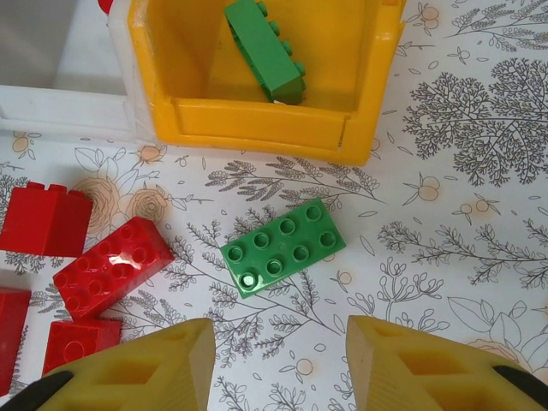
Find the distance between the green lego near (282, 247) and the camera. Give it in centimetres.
18.2 centimetres
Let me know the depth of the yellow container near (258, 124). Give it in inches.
6.9 inches
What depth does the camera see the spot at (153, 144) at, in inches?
7.8 inches
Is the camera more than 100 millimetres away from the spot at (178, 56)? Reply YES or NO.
YES
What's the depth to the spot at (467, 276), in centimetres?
18.5 centimetres
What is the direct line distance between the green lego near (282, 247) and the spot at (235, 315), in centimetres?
5.4 centimetres
